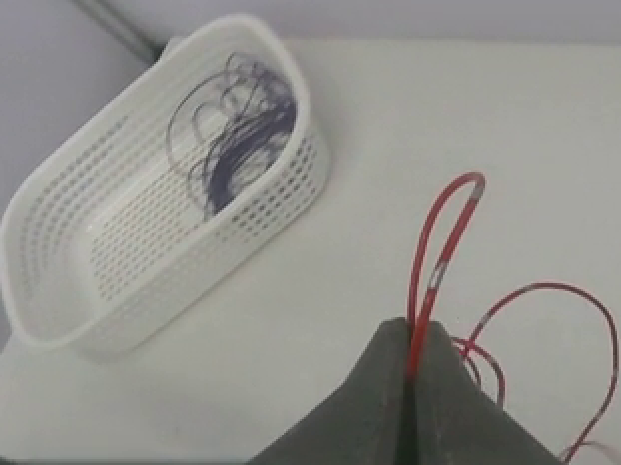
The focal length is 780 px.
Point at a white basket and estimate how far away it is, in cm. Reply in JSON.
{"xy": [112, 248], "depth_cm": 85.0}
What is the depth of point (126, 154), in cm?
86.0
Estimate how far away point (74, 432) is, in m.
0.748
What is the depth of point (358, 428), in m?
0.092
